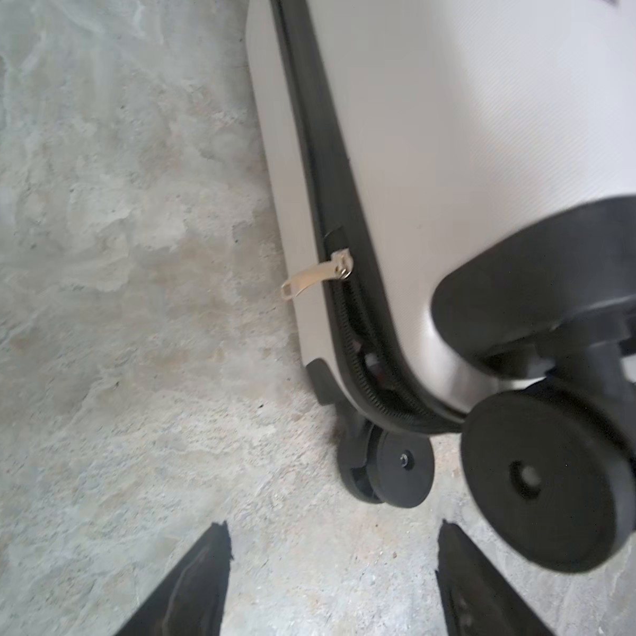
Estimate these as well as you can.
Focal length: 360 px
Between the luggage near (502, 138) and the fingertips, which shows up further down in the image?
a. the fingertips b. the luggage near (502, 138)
a
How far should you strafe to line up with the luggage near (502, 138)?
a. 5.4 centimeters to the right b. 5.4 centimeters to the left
a
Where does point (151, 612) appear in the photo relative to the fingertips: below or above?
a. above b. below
b
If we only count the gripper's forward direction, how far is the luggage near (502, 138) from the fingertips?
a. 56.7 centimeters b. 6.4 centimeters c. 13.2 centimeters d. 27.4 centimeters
b
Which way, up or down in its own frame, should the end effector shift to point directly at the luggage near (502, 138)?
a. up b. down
a
